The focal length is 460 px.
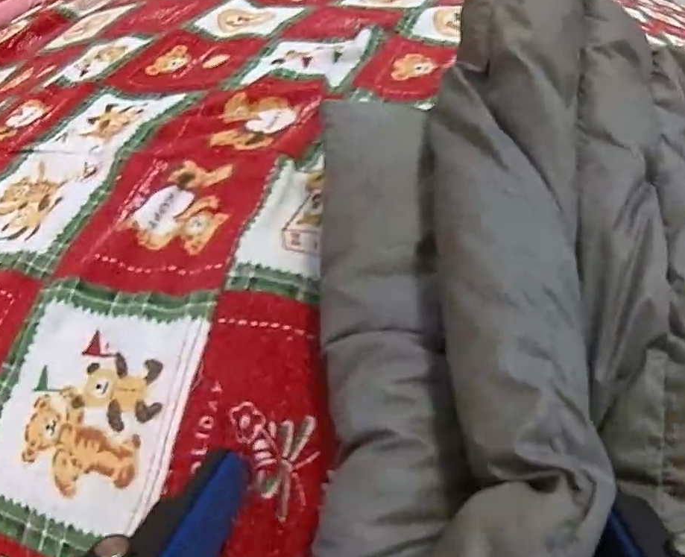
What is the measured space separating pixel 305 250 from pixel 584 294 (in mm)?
95

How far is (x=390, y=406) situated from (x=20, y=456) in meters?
0.118

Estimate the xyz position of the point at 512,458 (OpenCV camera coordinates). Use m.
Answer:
(0.031, 0.033, 0.075)

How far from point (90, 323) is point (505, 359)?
0.135 meters

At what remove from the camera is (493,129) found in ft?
0.361

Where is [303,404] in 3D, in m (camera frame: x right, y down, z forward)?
(-0.011, 0.034, 0.122)

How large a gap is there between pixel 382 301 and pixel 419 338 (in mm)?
14

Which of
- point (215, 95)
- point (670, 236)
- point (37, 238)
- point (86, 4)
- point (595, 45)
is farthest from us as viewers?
point (86, 4)

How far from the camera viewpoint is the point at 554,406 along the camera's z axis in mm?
78

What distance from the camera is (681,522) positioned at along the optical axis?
7.1cm

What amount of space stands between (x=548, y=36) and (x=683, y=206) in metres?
0.067

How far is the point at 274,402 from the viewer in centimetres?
12.3

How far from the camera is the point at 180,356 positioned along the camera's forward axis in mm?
135

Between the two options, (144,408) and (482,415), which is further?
(144,408)

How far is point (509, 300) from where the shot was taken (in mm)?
89

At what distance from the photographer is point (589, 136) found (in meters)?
0.114

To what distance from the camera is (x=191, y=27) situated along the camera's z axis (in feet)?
1.098

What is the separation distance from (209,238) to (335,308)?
74 millimetres

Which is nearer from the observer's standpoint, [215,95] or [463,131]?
[463,131]

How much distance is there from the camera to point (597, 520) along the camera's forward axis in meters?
0.066

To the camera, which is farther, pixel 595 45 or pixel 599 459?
pixel 595 45

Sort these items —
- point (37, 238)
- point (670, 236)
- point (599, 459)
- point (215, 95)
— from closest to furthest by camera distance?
point (599, 459) → point (670, 236) → point (37, 238) → point (215, 95)

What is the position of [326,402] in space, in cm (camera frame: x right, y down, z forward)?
(-0.5, 3.4, 12.2)
